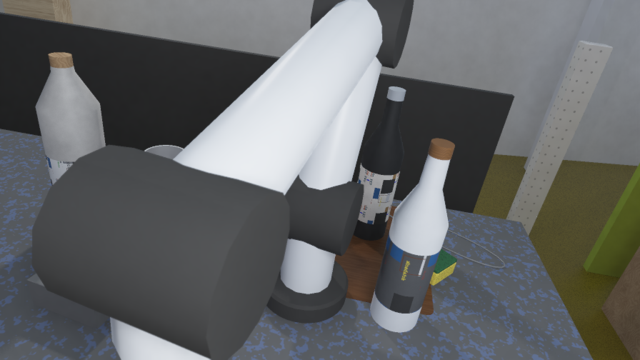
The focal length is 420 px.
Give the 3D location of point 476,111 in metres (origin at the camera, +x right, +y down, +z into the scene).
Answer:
(0.463, -0.201, 1.229)

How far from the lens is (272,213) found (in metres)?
0.259

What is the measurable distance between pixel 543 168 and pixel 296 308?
2.084m

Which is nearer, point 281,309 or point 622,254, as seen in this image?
point 281,309

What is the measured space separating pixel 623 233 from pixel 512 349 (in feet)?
6.269

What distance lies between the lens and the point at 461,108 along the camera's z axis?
1230mm

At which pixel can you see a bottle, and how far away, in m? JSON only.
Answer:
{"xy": [413, 246], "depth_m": 0.561}

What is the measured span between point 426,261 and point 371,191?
0.236 m

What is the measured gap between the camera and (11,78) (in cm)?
138.9

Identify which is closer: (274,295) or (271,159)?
(271,159)

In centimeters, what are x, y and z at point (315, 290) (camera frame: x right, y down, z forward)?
(-0.7, 16.9, 63.8)

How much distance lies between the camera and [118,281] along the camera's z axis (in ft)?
0.731

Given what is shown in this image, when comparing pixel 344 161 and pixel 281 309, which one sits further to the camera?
pixel 281 309

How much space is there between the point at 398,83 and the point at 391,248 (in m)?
0.749

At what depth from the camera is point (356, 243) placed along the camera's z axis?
821 millimetres

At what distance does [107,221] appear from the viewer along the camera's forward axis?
0.227 metres

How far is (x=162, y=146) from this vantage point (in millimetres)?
842

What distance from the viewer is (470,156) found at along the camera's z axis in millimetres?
1296
